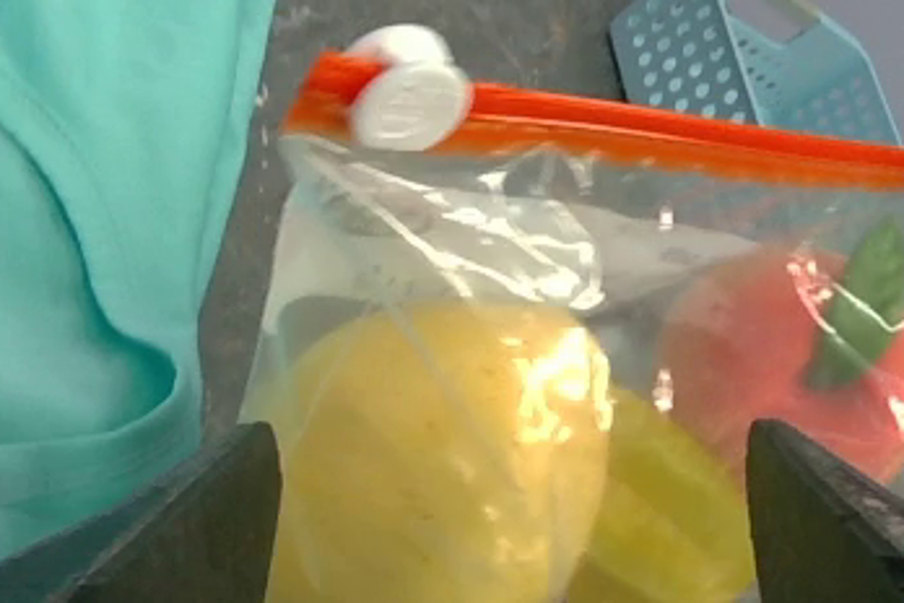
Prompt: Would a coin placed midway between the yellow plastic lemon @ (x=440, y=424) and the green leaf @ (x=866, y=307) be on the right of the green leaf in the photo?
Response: no

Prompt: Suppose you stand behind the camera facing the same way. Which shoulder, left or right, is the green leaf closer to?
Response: right

